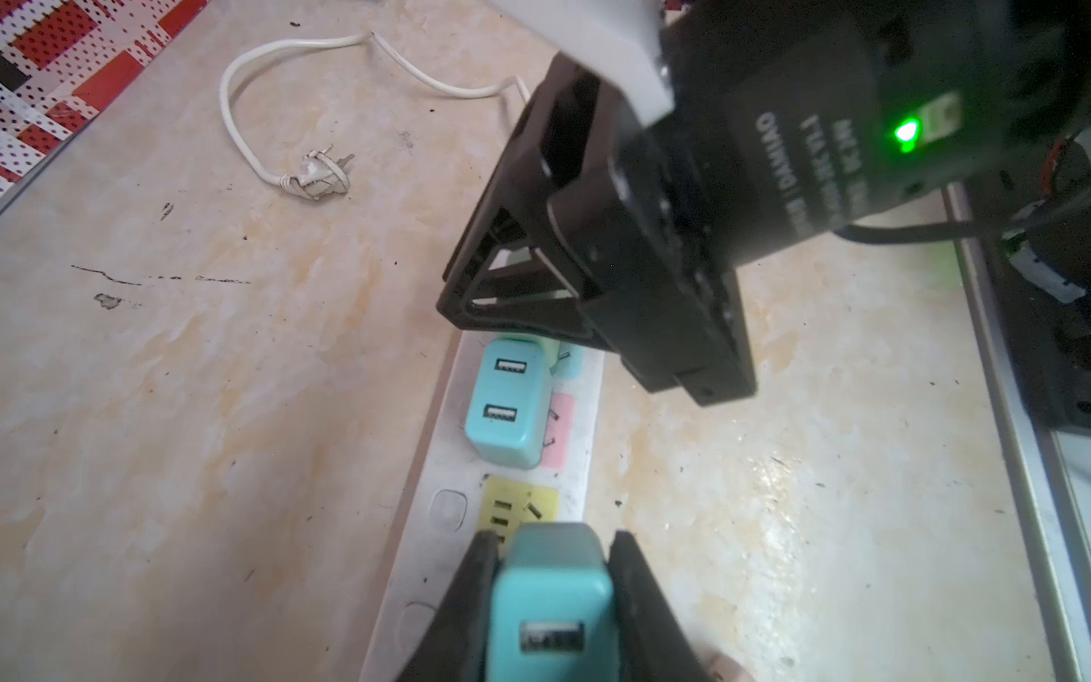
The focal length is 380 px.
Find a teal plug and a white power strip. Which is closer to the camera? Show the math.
Teal plug: at (552, 595), depth: about 7.3 cm
White power strip: at (436, 518), depth: about 17.1 cm
Depths: 7.3 < 17.1
Closer to the camera: teal plug
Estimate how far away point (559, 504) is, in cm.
17.1
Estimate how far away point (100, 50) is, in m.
0.392
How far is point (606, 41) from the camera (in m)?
0.063
